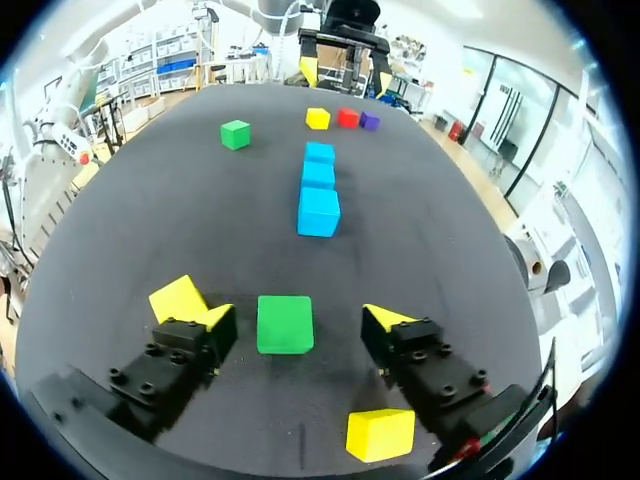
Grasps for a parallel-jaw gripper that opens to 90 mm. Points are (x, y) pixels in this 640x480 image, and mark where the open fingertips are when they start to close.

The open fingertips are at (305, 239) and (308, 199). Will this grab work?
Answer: Yes

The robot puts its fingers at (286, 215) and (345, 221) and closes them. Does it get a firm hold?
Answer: Yes

